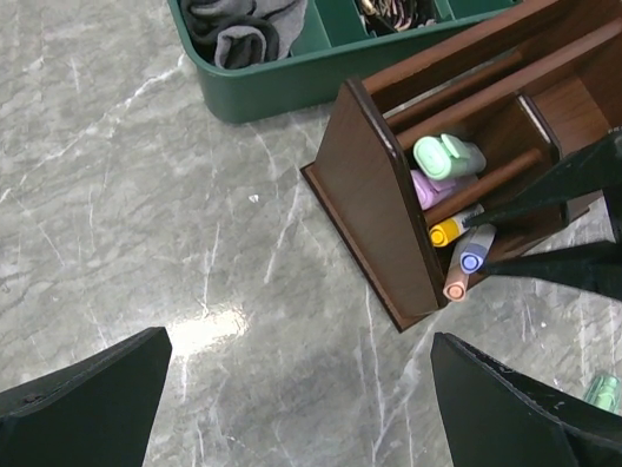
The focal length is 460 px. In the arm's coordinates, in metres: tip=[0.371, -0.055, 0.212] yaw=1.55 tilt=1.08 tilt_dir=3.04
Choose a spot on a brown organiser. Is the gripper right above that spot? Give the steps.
Brown organiser: at (537, 81)
Where the gripper would land: (271, 360)
Gap right in the image ≈ 0.146 m
Gap up in the image ≈ 0.160 m
Image right, in the arm's axes = (cos(yaw), sin(yaw)) = (cos(1.55), sin(1.55)) = (0.021, 1.000)
Image up, in the arm's axes = (-sin(yaw), cos(yaw)) = (-1.000, 0.021)
Move = gap right × image right + gap up × image up = 0.146 × (0.021, 1.000) + 0.160 × (-1.000, 0.021) = (-0.157, 0.149) m
New position = tip + move = (0.371, -0.055) + (-0.157, 0.149) = (0.214, 0.094) m
Distance to move = √((-0.157)² + 0.149²) = 0.216 m
Lined up (within 0.02 m)? 0.216 ≥ 0.02, so no
